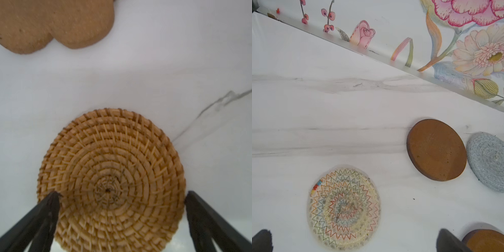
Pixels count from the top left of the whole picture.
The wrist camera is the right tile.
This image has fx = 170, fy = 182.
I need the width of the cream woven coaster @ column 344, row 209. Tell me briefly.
It measures about 10.3 centimetres.
